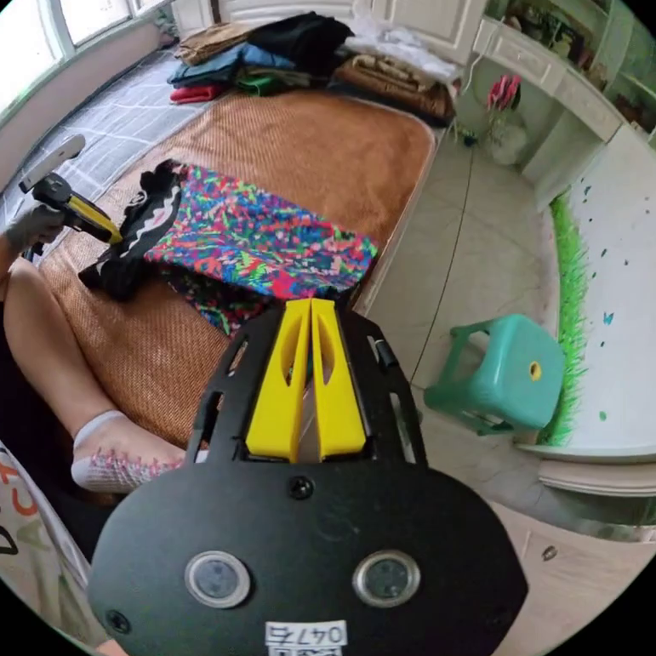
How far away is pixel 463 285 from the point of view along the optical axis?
3.679 feet

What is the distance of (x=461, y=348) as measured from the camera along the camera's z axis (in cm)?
91.7

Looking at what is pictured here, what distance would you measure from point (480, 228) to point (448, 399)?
42.48 inches

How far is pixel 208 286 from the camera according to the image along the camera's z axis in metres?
0.36

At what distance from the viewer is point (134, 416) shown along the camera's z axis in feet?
1.01

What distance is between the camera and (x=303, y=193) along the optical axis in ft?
1.50

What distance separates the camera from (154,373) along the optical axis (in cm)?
33.3

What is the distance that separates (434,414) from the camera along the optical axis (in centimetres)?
96.6

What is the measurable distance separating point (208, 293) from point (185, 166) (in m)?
0.41

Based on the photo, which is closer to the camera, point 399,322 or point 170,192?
point 170,192

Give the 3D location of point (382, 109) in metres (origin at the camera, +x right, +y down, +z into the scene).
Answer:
(0.195, -0.732, 0.587)

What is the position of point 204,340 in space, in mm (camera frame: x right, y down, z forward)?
(-200, 23, 358)

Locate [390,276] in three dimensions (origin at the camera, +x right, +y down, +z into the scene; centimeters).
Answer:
(30.4, -24.5, 110.5)

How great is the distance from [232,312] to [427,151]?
0.69 m

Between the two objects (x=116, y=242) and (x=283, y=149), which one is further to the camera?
(x=283, y=149)

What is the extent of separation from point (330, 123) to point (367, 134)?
11.8 centimetres

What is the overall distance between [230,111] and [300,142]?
364 millimetres

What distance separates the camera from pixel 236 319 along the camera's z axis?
14.01 inches

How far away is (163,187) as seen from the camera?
1.419 ft

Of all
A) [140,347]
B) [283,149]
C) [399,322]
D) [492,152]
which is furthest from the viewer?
[492,152]

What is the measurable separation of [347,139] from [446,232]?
0.91 m

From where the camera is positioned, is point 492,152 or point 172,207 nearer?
point 172,207

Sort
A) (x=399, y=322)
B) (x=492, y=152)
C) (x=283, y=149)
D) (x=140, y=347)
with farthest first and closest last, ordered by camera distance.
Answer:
(x=492, y=152), (x=399, y=322), (x=283, y=149), (x=140, y=347)
